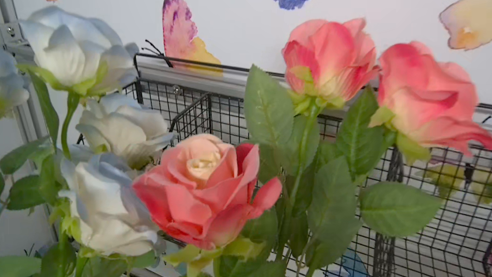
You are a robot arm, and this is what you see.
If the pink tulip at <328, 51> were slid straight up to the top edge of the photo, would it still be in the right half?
yes
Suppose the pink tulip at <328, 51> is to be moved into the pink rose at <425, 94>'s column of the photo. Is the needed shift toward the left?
no
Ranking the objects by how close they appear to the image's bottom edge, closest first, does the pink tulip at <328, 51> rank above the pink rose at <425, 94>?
no
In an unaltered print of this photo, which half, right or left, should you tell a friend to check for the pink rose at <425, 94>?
right
